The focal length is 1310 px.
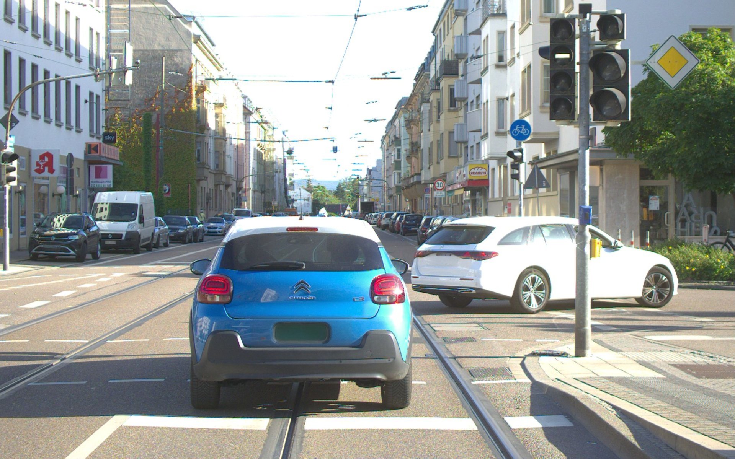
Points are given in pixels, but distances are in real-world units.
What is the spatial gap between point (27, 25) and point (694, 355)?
1539 inches

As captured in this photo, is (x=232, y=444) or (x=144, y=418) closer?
(x=232, y=444)

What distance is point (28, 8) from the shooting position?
48.7 meters

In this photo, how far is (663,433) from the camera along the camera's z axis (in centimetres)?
804

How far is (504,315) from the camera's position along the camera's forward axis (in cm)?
1990

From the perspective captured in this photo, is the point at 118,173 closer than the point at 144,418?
No

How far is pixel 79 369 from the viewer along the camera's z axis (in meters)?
12.8

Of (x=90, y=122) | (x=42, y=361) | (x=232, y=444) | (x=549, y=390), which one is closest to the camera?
(x=232, y=444)

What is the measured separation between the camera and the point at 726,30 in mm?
32480

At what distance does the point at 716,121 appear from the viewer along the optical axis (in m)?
29.5

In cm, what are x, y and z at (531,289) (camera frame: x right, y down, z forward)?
(250, 97, 1969)

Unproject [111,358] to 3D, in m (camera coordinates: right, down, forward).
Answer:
(-2.68, 1.40, 13.88)

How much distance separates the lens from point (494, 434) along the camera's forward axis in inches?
372

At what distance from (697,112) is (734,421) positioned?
21316 mm

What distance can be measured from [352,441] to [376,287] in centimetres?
118

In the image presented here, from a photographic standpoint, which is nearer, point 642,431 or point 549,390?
point 642,431

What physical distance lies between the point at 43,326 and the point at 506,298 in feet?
22.0

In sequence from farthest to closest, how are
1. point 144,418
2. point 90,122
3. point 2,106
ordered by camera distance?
point 90,122, point 2,106, point 144,418

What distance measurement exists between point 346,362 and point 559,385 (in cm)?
289

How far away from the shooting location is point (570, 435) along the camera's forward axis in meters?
9.05

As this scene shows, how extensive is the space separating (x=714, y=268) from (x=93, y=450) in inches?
906

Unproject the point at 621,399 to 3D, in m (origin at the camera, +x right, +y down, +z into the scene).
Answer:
(1.97, 1.33, 10.09)

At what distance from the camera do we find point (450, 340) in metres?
16.1
